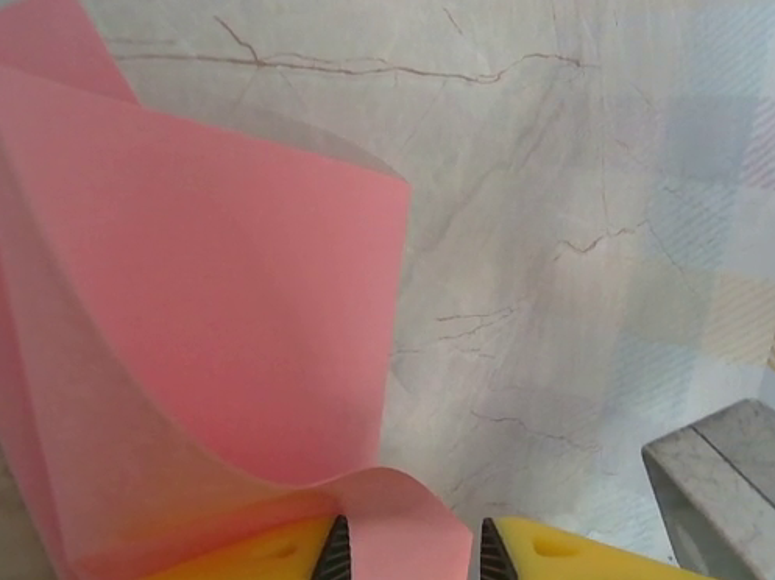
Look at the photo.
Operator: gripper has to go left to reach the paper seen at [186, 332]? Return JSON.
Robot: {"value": true}
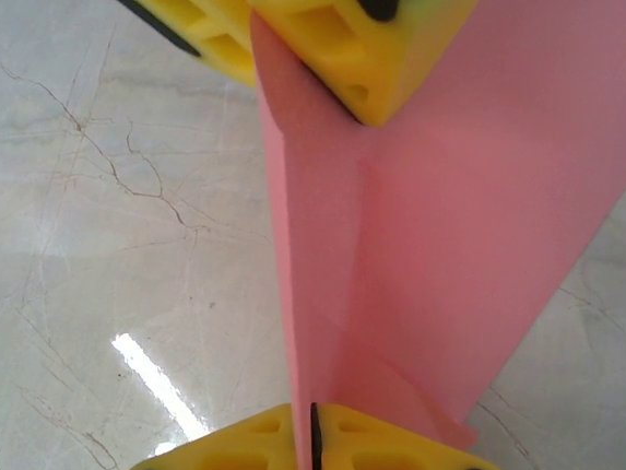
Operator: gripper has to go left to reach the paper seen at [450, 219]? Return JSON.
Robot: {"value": false}
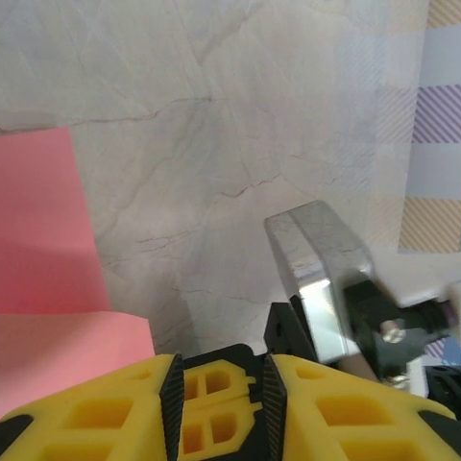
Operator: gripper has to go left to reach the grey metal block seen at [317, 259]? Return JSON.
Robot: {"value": false}
